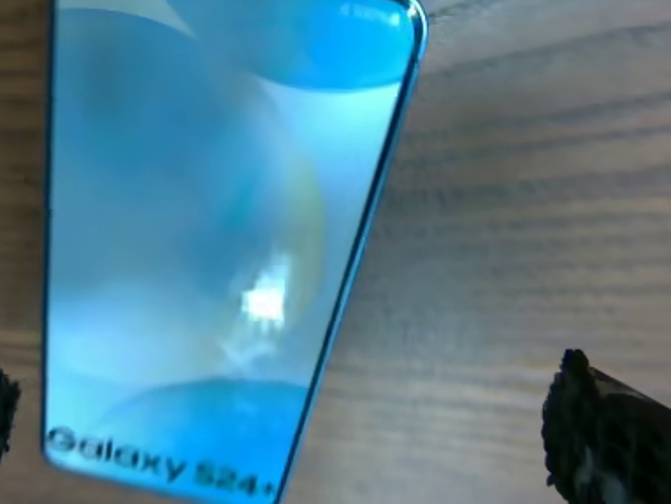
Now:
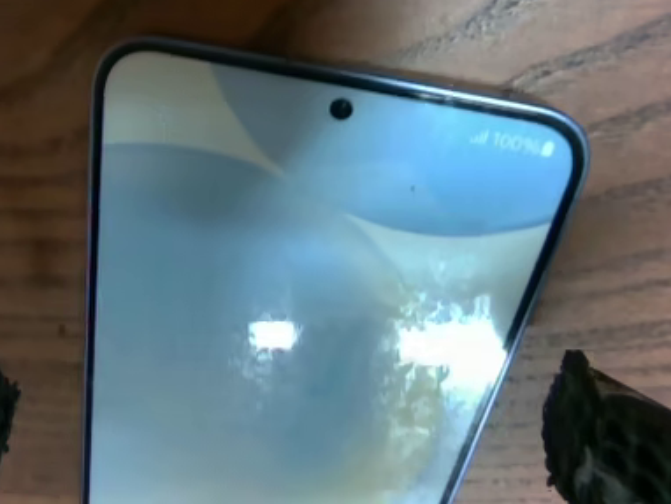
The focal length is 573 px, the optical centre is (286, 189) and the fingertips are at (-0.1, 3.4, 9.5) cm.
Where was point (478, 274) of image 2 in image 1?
[348, 126]
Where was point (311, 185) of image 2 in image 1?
[218, 46]
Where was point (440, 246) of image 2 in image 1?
[317, 100]
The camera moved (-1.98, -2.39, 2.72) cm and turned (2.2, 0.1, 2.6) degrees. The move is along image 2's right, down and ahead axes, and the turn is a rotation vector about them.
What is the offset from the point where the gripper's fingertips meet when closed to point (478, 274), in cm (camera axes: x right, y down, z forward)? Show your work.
Match in image 1: (348, 126)
Lens distortion: small
Corrected for the turn = (348, 126) rotated by (-2.2, -0.1, -2.6) degrees = (344, 145)
Shift in x = 344 - 478 = -134 px
Pixels from centre = 344 - 286 = 58 px
Depth = (focal length × move right - pixels from centre × move ahead) / shift = (573 × (-1.98) - 58 × 2.72) / (-134) = (-1134.54 - 157.76) / (-134) = -1292.3 / (-134) = 9.6 cm
Right of the camera = (x - centre x) × depth / focal length = (478 - 286) × 9.6 / 573 = 3.2 cm
Down from the camera = (y - centre y) × depth / focal length = (274 - 189) × 9.6 / 573 = 1.4 cm
Offset = (right, down, depth) - fingertips = (3.2, 1.4, 9.6) - (-0.1, 3.4, 9.5) = (3.3, -2.0, 0.1) cm
Between the fingers? maybe
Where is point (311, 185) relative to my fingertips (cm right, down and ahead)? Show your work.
Match in image 1: (218, 46)
Lens distortion: small
Corrected for the turn = (218, 46) rotated by (-2.2, -0.1, -2.6) degrees = (212, 72)
Shift in y = 72 - 185 = -113 px
Pixels from centre = 72 - 189 = -117 px
Depth = (focal length × move down - pixels from centre × move ahead) / shift = (573 × (-2.39) - (-117) × 2.72) / (-113) = (-1369.47 - (-318.24)) / (-113) = -1051.23 / (-113) = 9.3 cm
Right of the camera = (x - centre x) × depth / focal length = (311 - 286) × 9.3 / 573 = 0.4 cm
Down from the camera = (y - centre y) × depth / focal length = (185 - 189) × 9.3 / 573 = -0.1 cm
Offset = (right, down, depth) - fingertips = (0.4, -0.1, 9.3) - (-0.1, 3.4, 9.5) = (0.5, -3.5, -0.2) cm
Between the fingers? no
